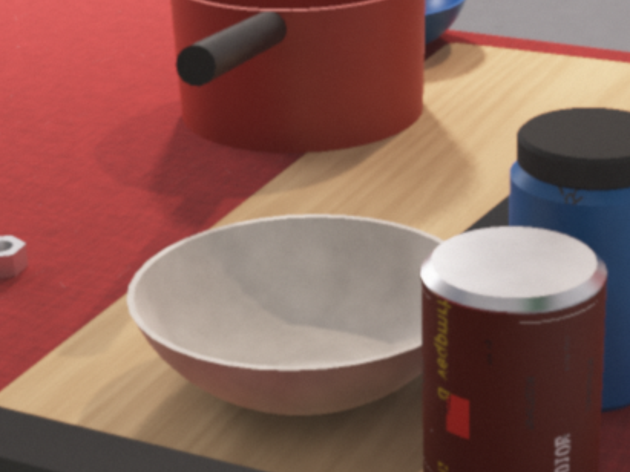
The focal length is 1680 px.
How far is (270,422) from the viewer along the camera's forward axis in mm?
773

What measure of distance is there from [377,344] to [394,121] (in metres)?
0.299

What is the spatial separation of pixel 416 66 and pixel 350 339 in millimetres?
319

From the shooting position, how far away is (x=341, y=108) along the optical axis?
106.9cm

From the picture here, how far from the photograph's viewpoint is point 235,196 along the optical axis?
1.017m

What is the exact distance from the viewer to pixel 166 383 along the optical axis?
2.656ft

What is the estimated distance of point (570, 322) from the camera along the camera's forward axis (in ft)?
2.102

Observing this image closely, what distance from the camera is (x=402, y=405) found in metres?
0.782

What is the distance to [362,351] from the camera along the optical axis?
82.3cm

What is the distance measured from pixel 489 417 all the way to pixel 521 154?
0.139 meters

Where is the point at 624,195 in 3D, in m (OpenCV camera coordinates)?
(0.134, -0.018, 0.721)

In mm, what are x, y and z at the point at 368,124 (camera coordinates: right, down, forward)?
(35, -72, 1083)

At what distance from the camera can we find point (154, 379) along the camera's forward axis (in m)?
0.814
